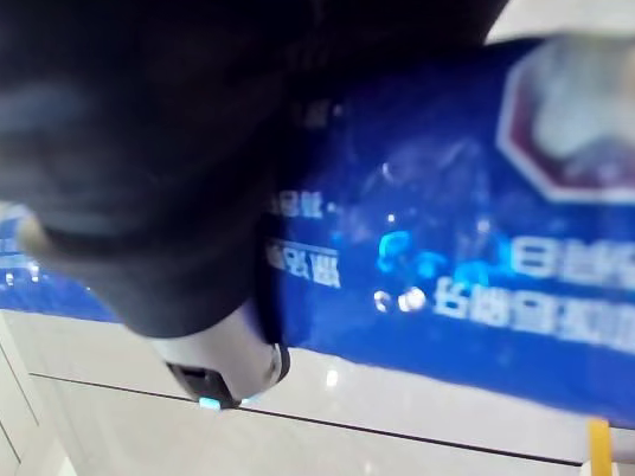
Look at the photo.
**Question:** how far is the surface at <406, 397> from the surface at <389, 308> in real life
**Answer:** Looks like 44.2 cm.

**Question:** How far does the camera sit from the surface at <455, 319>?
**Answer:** 6.3 cm.

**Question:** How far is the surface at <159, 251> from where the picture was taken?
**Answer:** Looks like 6.8 cm.

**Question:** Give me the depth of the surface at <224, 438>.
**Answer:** It's roughly 61.2 cm from the lens.

